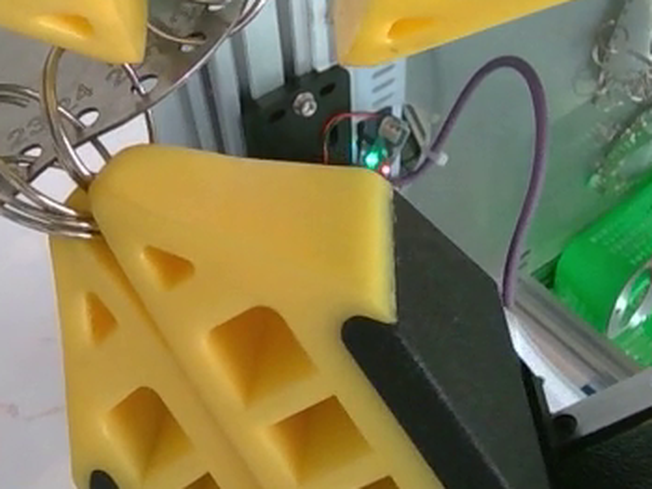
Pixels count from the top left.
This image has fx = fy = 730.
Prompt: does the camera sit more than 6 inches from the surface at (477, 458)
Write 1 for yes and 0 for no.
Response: 0

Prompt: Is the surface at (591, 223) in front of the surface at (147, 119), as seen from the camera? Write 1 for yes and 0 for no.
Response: 0

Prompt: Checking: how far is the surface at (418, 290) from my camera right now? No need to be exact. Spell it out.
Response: Three inches

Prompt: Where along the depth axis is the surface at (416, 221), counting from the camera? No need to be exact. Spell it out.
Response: Four inches

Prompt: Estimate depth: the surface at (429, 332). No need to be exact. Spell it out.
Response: Three inches

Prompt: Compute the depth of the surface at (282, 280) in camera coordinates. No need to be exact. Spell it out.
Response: Three inches

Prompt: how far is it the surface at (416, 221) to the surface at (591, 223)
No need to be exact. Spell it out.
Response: Thirty inches

